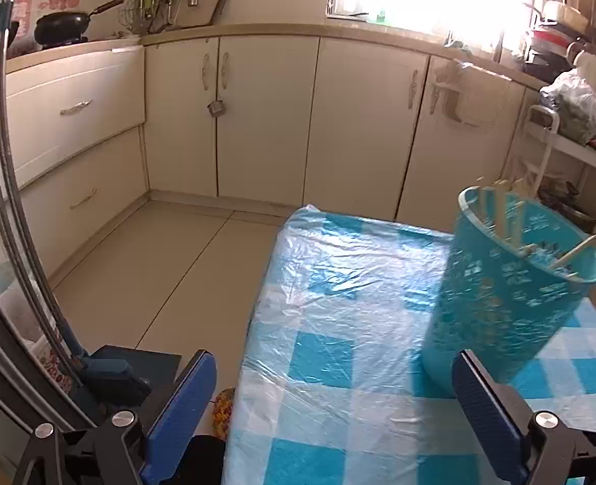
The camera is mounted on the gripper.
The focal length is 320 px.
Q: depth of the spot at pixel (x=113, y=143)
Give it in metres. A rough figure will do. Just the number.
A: 1.03
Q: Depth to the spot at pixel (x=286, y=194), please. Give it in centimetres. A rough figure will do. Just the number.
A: 124
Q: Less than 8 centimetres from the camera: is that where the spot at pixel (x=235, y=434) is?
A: no
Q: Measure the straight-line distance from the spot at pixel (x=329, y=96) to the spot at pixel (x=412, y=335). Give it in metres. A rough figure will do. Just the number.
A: 0.92
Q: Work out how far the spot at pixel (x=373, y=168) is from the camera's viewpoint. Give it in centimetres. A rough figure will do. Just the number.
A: 110
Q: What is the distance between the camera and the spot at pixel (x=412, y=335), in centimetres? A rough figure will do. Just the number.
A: 30
